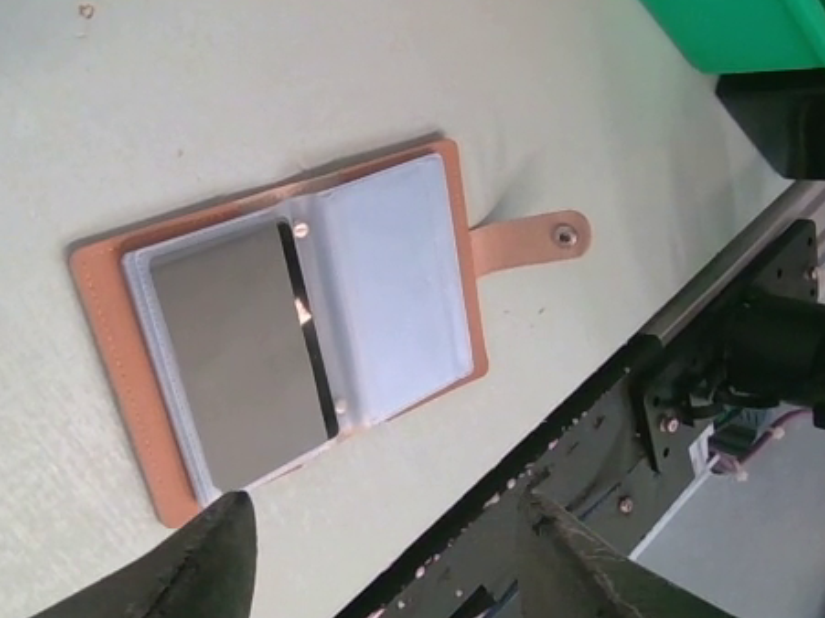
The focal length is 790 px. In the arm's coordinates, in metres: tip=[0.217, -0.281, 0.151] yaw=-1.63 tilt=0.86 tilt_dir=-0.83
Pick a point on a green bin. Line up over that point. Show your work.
Green bin: pixel (750, 22)
Spot straight below the gripper: (114, 369)
Offset right in the image ≈ 0.284 m
Offset up in the image ≈ 0.123 m
Image right, in the arm's axes = (cos(yaw), sin(yaw)) = (cos(-1.63), sin(-1.63)) = (-0.059, -0.998)
Image up, in the arm's axes = (-sin(yaw), cos(yaw)) = (0.998, -0.059)
Move = offset right × image right + offset up × image up = 0.284 × (-0.059, -0.998) + 0.123 × (0.998, -0.059) = (0.106, -0.291) m
New position = tip + move = (0.217, -0.281) + (0.106, -0.291) = (0.323, -0.572) m
Distance to move = √(0.106² + (-0.291)²) = 0.310 m
Lined up already (within 0.02 m)? 0.310 ≥ 0.02, so no
